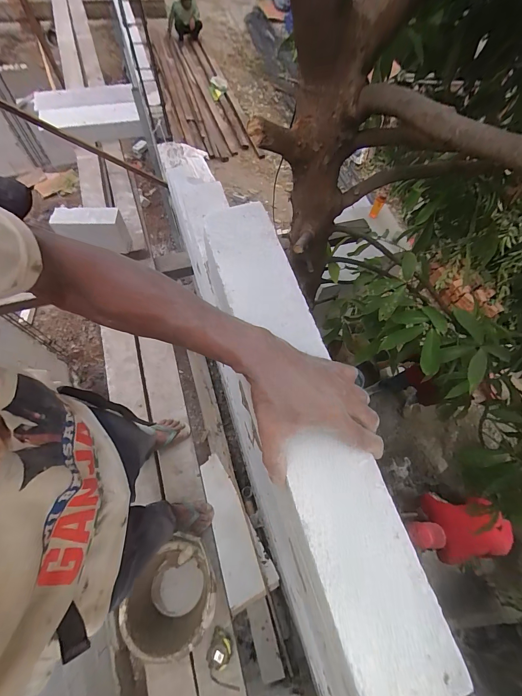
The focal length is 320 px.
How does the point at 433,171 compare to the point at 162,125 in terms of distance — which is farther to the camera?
the point at 162,125

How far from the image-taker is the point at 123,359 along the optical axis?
1508 mm

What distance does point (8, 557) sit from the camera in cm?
25.4

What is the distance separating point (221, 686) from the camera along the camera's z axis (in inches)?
42.11

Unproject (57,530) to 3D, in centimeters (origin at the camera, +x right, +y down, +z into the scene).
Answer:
(-20.3, 18.2, 31.7)

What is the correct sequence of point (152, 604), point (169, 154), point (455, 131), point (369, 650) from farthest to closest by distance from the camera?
point (169, 154)
point (152, 604)
point (455, 131)
point (369, 650)

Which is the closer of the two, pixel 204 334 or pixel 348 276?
pixel 204 334

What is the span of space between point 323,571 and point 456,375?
1.46 metres

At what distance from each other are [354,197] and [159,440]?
120.3 cm

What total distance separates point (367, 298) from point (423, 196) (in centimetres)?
62.9

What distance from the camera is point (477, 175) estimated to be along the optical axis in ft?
4.57

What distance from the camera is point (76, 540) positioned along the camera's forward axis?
0.33m

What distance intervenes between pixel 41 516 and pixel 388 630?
0.33 meters

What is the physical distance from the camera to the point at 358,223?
2.08 metres

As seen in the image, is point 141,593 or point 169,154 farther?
point 169,154

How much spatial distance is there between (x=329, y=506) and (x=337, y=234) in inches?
74.83

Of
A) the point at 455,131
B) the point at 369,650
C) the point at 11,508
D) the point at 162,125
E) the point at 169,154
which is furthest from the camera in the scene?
the point at 162,125

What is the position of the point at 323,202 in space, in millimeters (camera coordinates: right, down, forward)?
(222, -515, 1118)

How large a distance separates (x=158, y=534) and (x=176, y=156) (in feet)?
6.20

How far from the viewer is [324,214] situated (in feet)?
3.73

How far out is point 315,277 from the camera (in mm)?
1539

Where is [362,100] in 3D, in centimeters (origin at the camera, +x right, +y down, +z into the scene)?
(26.8, -65.6, 83.8)

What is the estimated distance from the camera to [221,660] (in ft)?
3.49
